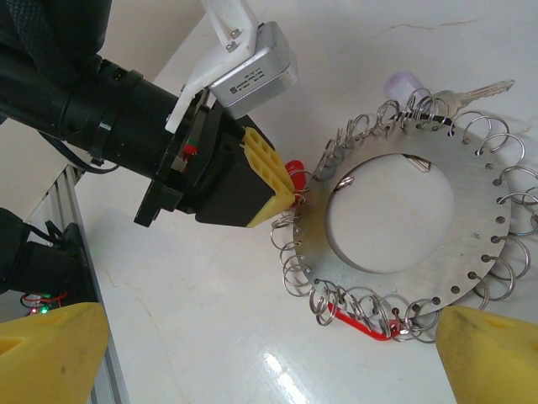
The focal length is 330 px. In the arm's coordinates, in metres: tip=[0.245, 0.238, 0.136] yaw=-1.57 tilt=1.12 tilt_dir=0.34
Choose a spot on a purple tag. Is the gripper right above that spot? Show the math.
Purple tag: at (403, 84)
Spot straight below the gripper: (398, 361)
Offset right in the picture: about 0.043 m
Offset up in the picture: about 0.197 m
Picture right, in the arm's axes = (cos(yaw), sin(yaw)) = (cos(-1.57), sin(-1.57)) = (0.001, -1.000)
Picture up, in the arm's axes = (-sin(yaw), cos(yaw)) = (1.000, 0.001)
Move = offset right * picture right + offset up * picture up = 0.043 * (0.001, -1.000) + 0.197 * (1.000, 0.001) = (0.197, -0.043) m
Goal = tip + move = (0.245, 0.238) + (0.197, -0.043) = (0.442, 0.195) m
Distance to move = sqrt(0.197^2 + (-0.043)^2) = 0.202 m
Lined up (within 0.02 m)? 0.202 >= 0.02, so no
